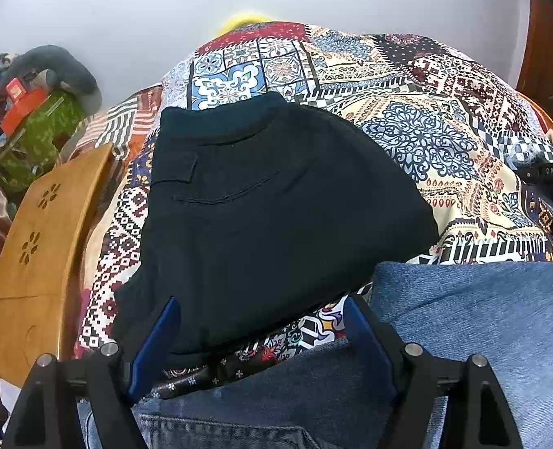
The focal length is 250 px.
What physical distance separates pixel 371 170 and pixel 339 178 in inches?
0.95

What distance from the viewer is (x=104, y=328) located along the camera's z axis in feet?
0.576

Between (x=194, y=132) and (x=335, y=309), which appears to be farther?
(x=194, y=132)

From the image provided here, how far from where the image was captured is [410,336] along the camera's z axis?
8.7 centimetres

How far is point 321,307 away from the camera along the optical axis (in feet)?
0.502

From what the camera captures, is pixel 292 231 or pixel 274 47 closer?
pixel 292 231

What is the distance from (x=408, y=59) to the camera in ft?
1.187

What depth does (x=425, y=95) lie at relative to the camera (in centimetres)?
24.3

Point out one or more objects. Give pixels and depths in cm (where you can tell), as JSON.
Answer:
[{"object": "folded black trousers", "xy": [260, 214], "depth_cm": 18.9}, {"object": "patchwork-print bedcover", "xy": [445, 132], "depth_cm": 19.5}, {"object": "blue denim jeans", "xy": [486, 329]}]

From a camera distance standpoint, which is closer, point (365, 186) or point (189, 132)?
point (365, 186)

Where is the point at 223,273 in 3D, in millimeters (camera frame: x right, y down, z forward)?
(-37, 34, 170)

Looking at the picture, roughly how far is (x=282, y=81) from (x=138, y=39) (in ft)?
3.527

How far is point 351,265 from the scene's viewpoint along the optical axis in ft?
0.457

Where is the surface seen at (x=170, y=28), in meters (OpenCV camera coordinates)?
(-0.491, -0.961, 0.854)

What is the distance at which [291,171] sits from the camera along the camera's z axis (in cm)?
20.6

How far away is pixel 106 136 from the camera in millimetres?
542

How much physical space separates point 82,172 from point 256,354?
503 mm

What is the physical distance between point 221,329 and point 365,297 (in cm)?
9.4
